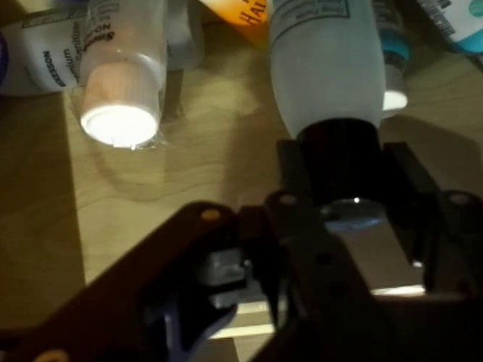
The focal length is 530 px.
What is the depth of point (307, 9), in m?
0.174
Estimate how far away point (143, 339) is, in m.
0.085
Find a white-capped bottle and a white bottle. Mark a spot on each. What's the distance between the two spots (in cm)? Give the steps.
White-capped bottle: at (123, 55), depth ≈ 20.2 cm
White bottle: at (326, 59), depth ≈ 16.6 cm
Offset across the image ≈ 7.2 cm
Depth offset = 20.2 − 16.6 = 3.6 cm
Straight-line distance = √(offset across the image² + depth offset²) = √(7.2² + 3.6²) = 8.0 cm
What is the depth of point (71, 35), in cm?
26.0
